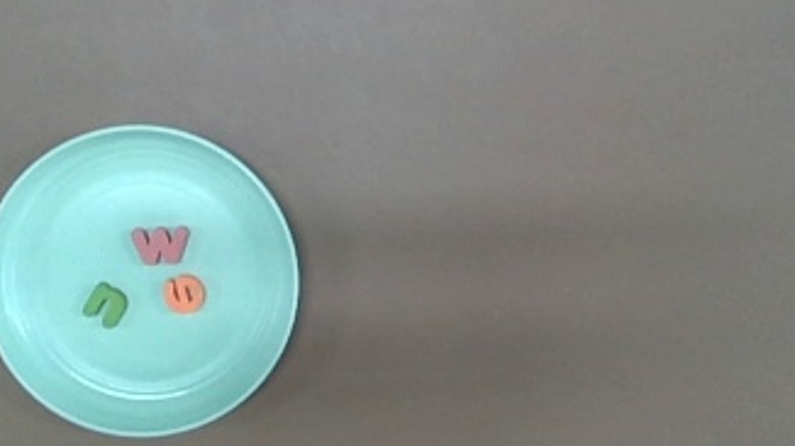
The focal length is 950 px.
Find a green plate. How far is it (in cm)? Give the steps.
Location: (52, 344)
Endpoints: (28, 169), (252, 393)
Size in the image = sqrt((252 - 28)^2 + (393 - 169)^2) = 317 px
Real size ≈ 19.9 cm
Depth = focal length * real size / size in the image = 950 * 19.9 / 317 = 59.6 cm
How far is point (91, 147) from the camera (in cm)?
59.6
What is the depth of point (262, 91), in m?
0.609
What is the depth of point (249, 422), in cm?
62.3
